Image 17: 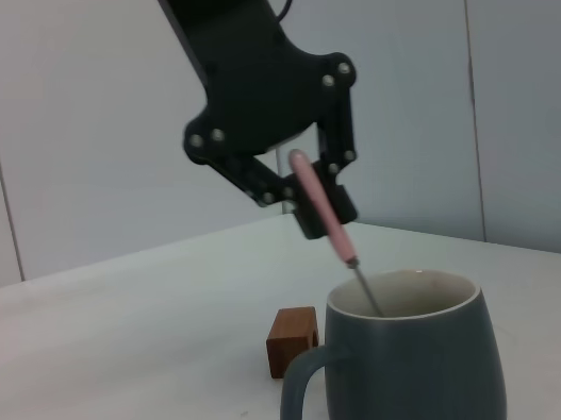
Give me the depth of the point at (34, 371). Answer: 0.543 metres
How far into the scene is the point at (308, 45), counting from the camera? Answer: 0.932 metres
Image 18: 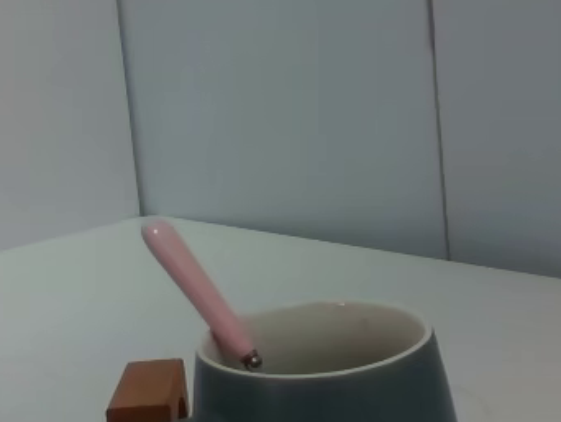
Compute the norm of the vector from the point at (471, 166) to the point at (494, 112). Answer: 0.046 metres
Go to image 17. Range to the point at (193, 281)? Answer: 0.746 metres
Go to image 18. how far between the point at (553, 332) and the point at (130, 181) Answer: 0.555 metres
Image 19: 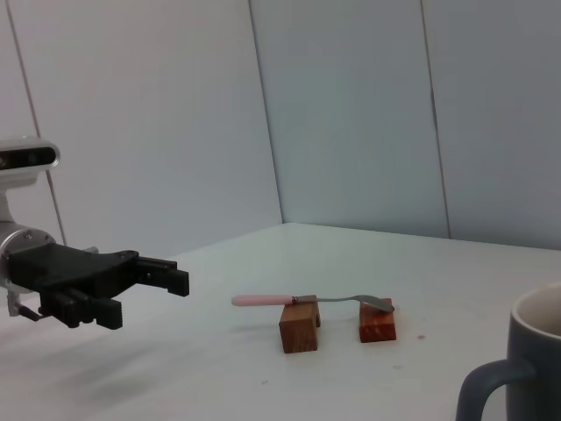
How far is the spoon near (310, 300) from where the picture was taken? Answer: 0.501 metres
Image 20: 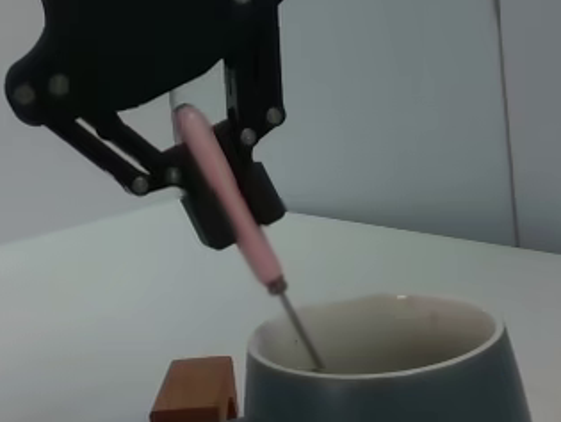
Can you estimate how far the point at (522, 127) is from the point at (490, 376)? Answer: 0.469 metres
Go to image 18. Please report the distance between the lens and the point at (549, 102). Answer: 0.695 metres
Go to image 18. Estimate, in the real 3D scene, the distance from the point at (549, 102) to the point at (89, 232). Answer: 0.498 metres
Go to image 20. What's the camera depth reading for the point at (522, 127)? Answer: 0.755 metres
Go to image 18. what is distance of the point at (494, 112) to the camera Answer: 0.728 metres
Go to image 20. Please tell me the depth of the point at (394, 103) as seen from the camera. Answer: 0.836 metres
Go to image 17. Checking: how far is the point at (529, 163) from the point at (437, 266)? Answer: 0.151 metres
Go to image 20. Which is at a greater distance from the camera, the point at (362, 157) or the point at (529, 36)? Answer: The point at (362, 157)
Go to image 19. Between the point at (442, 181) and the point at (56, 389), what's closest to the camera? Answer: The point at (56, 389)
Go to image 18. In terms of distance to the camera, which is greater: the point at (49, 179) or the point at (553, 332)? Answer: The point at (49, 179)
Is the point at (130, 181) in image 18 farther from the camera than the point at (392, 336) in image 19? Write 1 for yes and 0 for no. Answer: 1
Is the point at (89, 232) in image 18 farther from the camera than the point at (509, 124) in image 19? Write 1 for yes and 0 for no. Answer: 1
